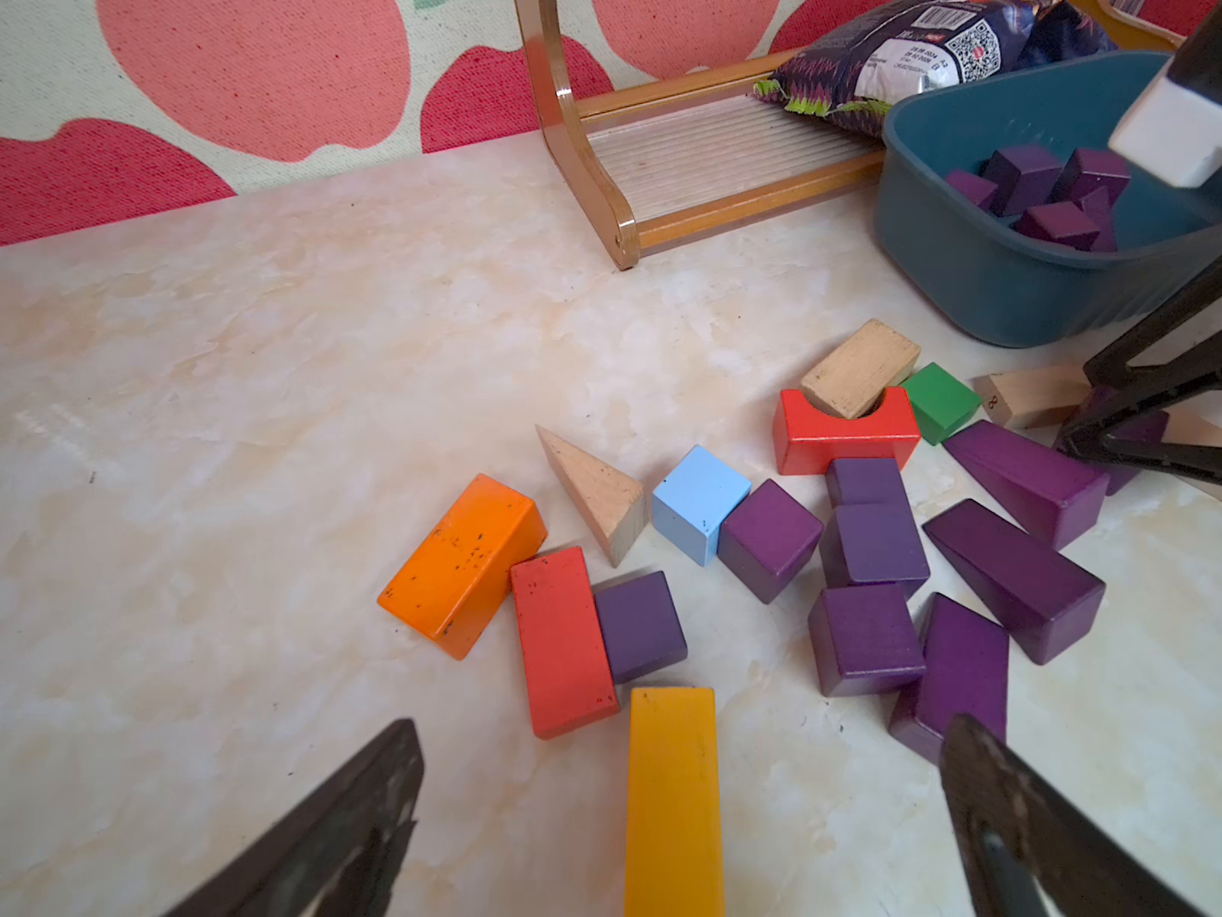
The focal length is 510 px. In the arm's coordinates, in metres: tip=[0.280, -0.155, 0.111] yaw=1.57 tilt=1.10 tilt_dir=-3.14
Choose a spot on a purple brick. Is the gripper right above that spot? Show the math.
Purple brick: pixel (1042, 597)
Going straight down, the gripper lands at: (680, 785)
Error right in the image ≈ 0.137 m
Error up in the image ≈ 0.055 m
Image right, in the arm's axes = (cos(yaw), sin(yaw)) = (cos(1.57), sin(1.57)) = (0.001, 1.000)
Image up, in the arm's axes = (-sin(yaw), cos(yaw)) = (-1.000, 0.001)
Move = error right × image right + error up × image up = 0.137 × (0.001, 1.000) + 0.055 × (-1.000, 0.001) = (-0.055, 0.137) m
New position = tip + move = (0.280, -0.155) + (-0.055, 0.137) = (0.225, -0.018) m
Length of the move = √((-0.055)² + 0.137²) = 0.148 m
Lined up (within 0.02 m)? 0.148 ≥ 0.02, so no
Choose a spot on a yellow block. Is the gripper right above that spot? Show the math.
Yellow block: pixel (676, 848)
Going straight down, the gripper lands at: (680, 785)
Error right in the image ≈ -0.001 m
Error up in the image ≈ -0.016 m
Image right, in the arm's axes = (cos(yaw), sin(yaw)) = (cos(1.57), sin(1.57)) = (0.001, 1.000)
Image up, in the arm's axes = (-sin(yaw), cos(yaw)) = (-1.000, 0.001)
Move = error right × image right + error up × image up = -0.001 × (0.001, 1.000) + (-0.016) × (-1.000, 0.001) = (0.016, -0.001) m
New position = tip + move = (0.280, -0.155) + (0.016, -0.001) = (0.296, -0.156) m
Length of the move = √(0.016² + (-0.001)²) = 0.016 m
Lined up (within 0.02 m)? 0.016 < 0.02, so yes
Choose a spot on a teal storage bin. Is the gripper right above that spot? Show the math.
Teal storage bin: pixel (1022, 291)
Going straight down, the gripper lands at: (680, 785)
Error right in the image ≈ 0.171 m
Error up in the image ≈ 0.190 m
Image right, in the arm's axes = (cos(yaw), sin(yaw)) = (cos(1.57), sin(1.57)) = (0.001, 1.000)
Image up, in the arm's axes = (-sin(yaw), cos(yaw)) = (-1.000, 0.001)
Move = error right × image right + error up × image up = 0.171 × (0.001, 1.000) + 0.190 × (-1.000, 0.001) = (-0.190, 0.171) m
New position = tip + move = (0.280, -0.155) + (-0.190, 0.171) = (0.090, 0.016) m
Length of the move = √((-0.190)² + 0.171²) = 0.256 m
Lined up (within 0.02 m)? 0.256 ≥ 0.02, so no
